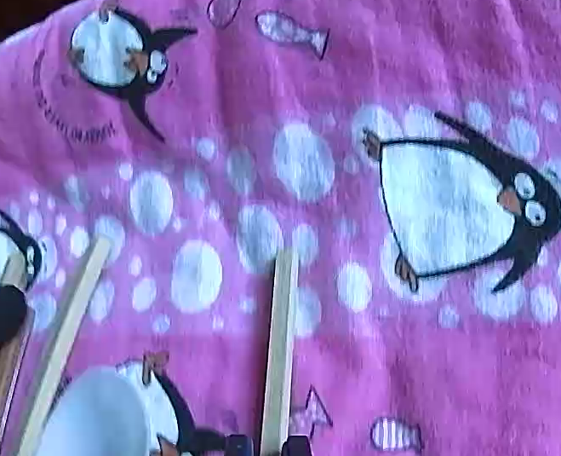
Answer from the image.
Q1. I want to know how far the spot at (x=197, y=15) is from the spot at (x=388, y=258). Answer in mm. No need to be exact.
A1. The distance is about 106 mm.

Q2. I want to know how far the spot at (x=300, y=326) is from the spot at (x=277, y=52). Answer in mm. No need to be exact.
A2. The distance is about 88 mm.

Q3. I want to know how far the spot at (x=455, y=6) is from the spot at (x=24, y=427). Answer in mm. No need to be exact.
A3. The distance is about 197 mm.

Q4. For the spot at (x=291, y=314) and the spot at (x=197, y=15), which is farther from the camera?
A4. My answer is the spot at (x=197, y=15).

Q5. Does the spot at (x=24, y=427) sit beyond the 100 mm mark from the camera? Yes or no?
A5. Yes

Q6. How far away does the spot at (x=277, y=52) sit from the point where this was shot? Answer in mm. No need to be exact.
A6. The spot at (x=277, y=52) sits about 165 mm away.

